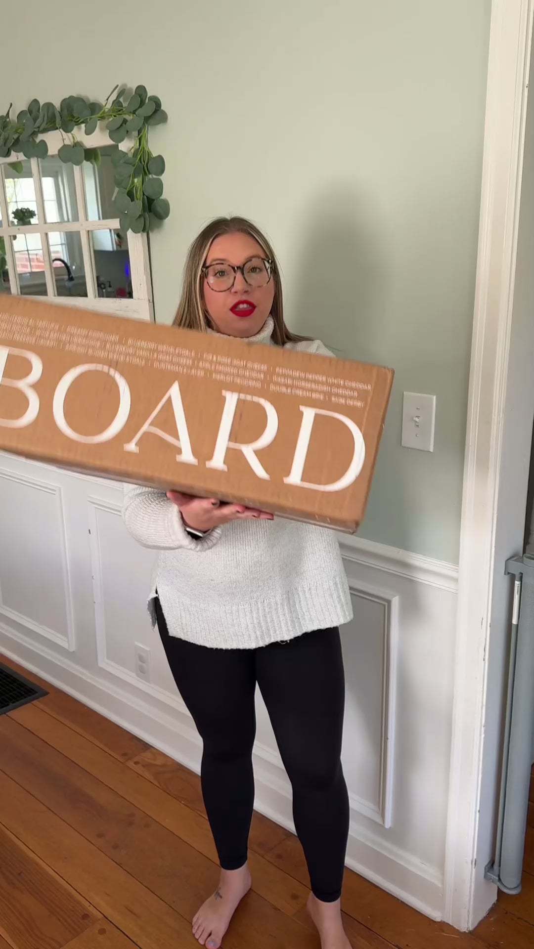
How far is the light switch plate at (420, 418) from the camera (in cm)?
137.2
